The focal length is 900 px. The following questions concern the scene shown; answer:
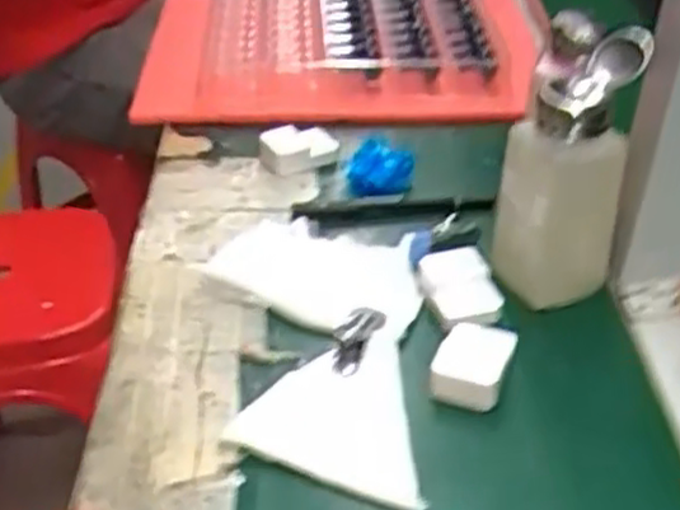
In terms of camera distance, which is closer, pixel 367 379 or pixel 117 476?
pixel 117 476

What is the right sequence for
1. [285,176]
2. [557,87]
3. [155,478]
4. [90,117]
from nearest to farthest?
[155,478]
[557,87]
[285,176]
[90,117]

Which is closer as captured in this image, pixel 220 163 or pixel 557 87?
pixel 557 87

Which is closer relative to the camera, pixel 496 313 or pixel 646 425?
pixel 646 425

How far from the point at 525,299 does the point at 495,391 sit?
0.088m

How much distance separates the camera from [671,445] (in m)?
0.419

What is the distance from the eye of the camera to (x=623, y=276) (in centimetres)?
53.0

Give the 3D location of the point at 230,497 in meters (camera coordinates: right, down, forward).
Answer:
(-0.051, 0.114, 0.420)

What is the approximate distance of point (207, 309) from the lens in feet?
1.724

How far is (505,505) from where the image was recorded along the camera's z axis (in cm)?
42.0

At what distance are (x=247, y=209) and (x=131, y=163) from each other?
2.301 ft

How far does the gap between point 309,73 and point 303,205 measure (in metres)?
0.163

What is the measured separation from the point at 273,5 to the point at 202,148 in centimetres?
27.5

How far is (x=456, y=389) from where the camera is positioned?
1.511 feet

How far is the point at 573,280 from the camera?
517 millimetres

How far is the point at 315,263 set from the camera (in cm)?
55.5

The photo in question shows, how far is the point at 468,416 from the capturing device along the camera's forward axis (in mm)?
468

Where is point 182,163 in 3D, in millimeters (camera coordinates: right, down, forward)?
(-114, -66, 661)

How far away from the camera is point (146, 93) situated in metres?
1.162

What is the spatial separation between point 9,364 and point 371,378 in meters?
0.627

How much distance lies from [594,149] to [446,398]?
15.0cm

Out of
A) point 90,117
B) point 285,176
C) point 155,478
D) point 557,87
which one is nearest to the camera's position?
point 155,478

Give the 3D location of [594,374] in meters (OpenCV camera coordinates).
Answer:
(0.134, 0.063, 0.466)
